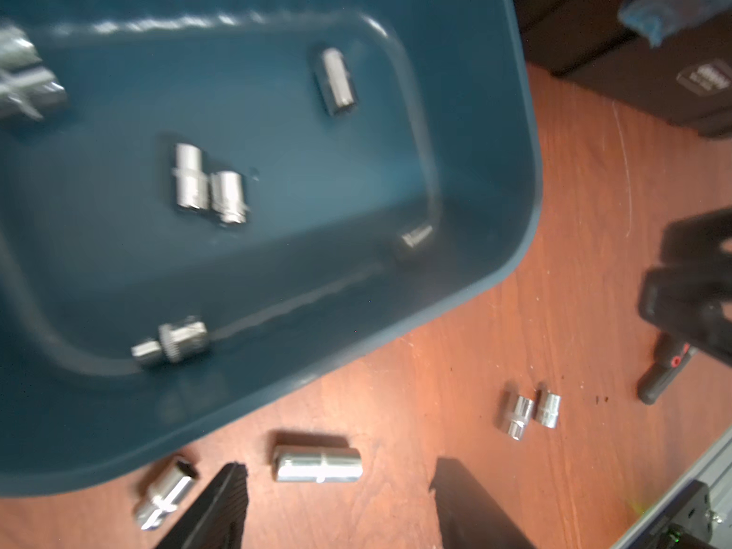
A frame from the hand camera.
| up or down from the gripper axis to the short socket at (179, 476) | Down. |
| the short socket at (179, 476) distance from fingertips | 92 millimeters. |
